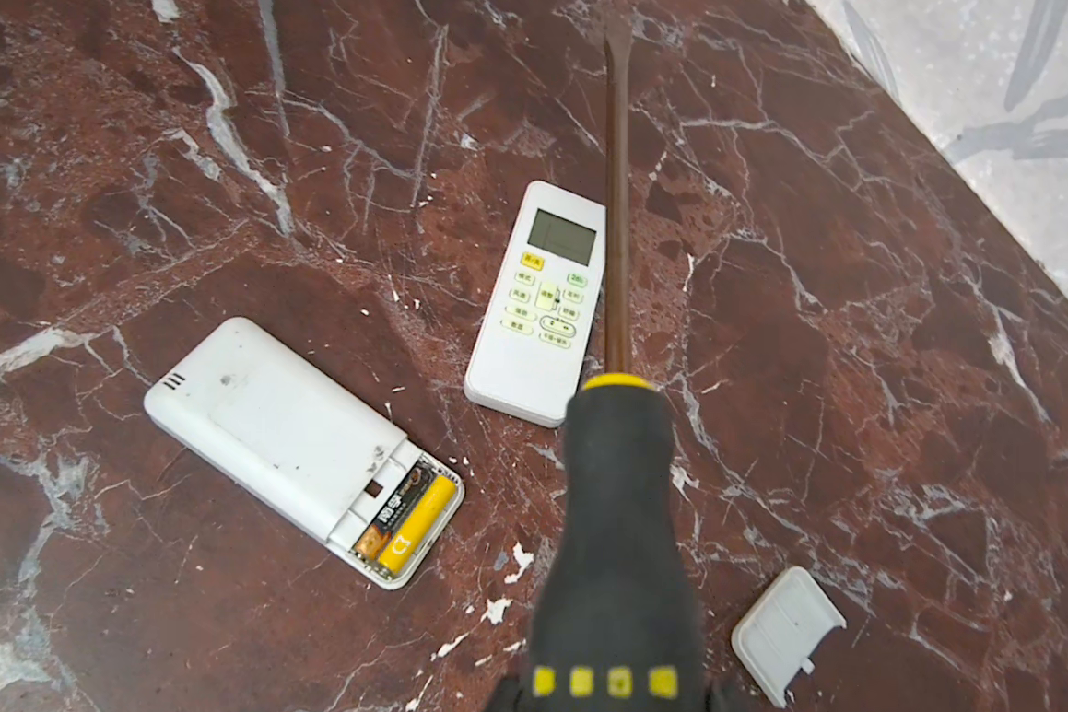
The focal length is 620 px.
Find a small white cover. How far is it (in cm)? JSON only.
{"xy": [789, 620], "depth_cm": 31.3}
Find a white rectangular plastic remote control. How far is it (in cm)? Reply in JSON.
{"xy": [531, 348], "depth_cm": 31.8}
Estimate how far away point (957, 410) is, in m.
0.41
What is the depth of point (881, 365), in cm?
40.8
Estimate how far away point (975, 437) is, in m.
0.41
